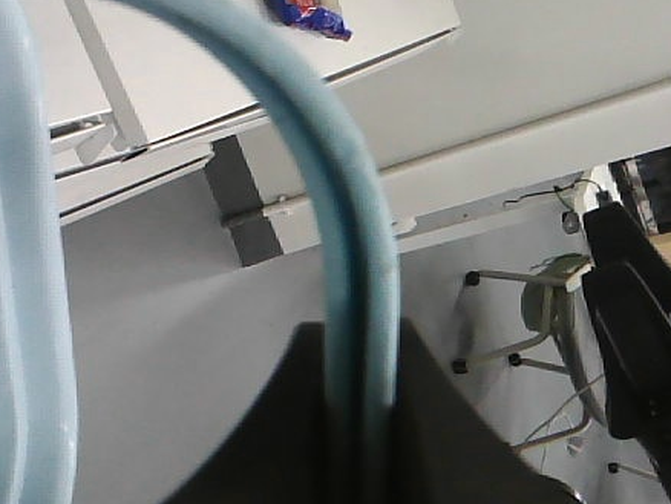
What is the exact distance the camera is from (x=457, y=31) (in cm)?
121.1

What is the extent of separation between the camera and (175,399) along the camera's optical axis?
1467 millimetres

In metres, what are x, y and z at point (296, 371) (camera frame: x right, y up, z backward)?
(-0.005, -0.015, -0.099)

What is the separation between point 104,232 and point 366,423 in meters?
1.37

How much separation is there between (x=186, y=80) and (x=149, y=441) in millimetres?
986

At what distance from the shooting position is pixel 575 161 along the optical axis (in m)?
1.38

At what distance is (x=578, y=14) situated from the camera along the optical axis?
1295 millimetres

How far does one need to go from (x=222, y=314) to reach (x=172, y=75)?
44.58 inches

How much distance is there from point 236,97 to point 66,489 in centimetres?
39.9

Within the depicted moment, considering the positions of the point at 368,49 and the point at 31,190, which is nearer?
the point at 31,190

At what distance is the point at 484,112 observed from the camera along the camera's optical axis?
4.623 ft

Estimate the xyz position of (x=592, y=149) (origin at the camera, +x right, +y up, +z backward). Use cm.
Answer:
(47.0, 18.8, -136.5)

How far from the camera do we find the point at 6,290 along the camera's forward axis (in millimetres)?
253

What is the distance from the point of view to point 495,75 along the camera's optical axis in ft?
4.52

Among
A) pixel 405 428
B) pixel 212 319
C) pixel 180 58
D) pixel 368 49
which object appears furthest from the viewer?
pixel 212 319

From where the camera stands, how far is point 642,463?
38.9 cm

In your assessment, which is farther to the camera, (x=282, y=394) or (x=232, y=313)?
(x=232, y=313)

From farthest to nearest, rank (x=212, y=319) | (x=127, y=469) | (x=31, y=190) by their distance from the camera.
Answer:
(x=212, y=319)
(x=127, y=469)
(x=31, y=190)

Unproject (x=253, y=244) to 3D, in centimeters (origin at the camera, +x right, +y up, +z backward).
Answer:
(-18.1, 1.8, -167.7)

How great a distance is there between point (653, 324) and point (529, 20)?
1098 mm

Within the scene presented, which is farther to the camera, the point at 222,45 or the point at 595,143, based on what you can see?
the point at 595,143

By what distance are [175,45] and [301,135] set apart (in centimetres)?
49.5

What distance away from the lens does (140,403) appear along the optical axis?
1.39 metres
